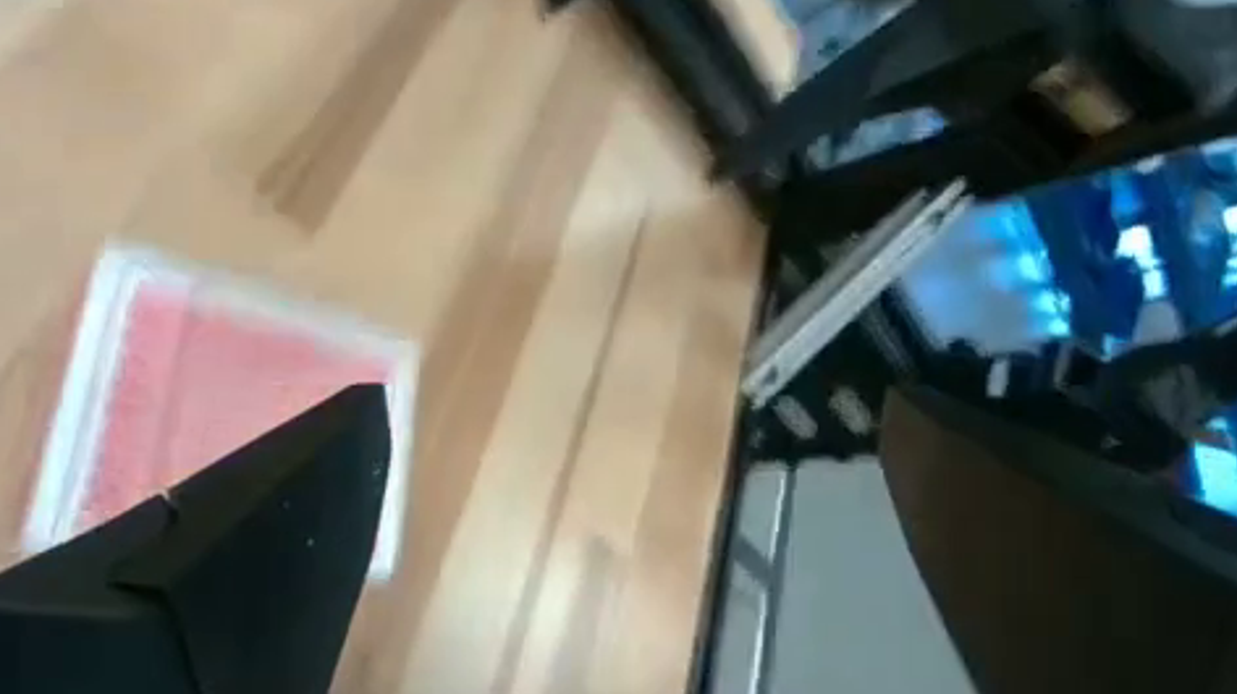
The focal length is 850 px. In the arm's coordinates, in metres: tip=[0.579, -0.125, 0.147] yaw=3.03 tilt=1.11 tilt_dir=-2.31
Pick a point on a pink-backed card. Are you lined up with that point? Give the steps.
Pink-backed card: at (208, 357)
Going straight down, the gripper lands at: (130, 542)
Error right in the picture ≈ 0.008 m
Error up in the picture ≈ 0.047 m
Picture right, in the arm's axes = (cos(yaw), sin(yaw)) = (cos(3.03), sin(3.03)) = (-0.994, 0.111)
Picture up, in the arm's axes = (-sin(yaw), cos(yaw)) = (-0.111, -0.994)
Move = error right × picture right + error up × picture up = 0.008 × (-0.994, 0.111) + 0.047 × (-0.111, -0.994) = (-0.013, -0.046) m
Target = tip + move = (0.579, -0.125) + (-0.013, -0.046) = (0.566, -0.171) m
Length of the move = √((-0.013)² + (-0.046)²) = 0.048 m
Lined up (within 0.02 m)? 0.048 ≥ 0.02, so no
